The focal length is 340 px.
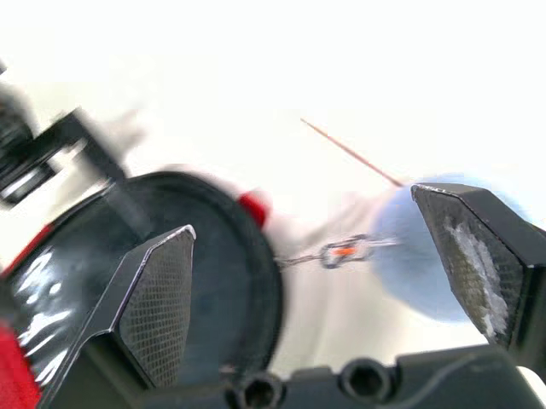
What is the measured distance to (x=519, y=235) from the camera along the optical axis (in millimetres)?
64

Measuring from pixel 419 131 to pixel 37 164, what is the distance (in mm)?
263

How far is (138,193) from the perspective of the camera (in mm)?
225

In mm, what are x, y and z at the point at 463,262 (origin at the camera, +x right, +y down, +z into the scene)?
(45, 13, 77)

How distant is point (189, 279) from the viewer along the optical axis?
0.326ft

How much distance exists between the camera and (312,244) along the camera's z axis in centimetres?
21.1

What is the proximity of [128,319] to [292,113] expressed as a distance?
22.2 cm

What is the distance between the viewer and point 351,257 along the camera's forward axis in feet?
0.680

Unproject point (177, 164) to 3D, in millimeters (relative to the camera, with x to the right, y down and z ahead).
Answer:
(-65, -28, 238)

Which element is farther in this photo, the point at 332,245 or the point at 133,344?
the point at 332,245

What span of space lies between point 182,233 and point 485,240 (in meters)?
0.078

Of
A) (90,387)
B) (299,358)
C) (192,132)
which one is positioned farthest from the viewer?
(192,132)

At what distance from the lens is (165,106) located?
0.262m

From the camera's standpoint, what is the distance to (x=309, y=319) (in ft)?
0.627

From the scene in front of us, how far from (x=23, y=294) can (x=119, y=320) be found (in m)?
0.210

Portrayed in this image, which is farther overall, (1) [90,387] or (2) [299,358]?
(2) [299,358]

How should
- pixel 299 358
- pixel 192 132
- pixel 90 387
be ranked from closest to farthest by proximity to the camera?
pixel 90 387
pixel 299 358
pixel 192 132

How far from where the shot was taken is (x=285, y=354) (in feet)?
0.602

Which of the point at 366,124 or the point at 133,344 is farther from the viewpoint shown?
the point at 366,124

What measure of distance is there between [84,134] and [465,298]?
0.237 meters

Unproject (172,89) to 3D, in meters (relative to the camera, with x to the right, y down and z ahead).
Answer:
(-0.078, -0.093, 0.271)

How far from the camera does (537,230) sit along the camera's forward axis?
6.5 cm

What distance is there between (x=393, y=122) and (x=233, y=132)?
0.403ft
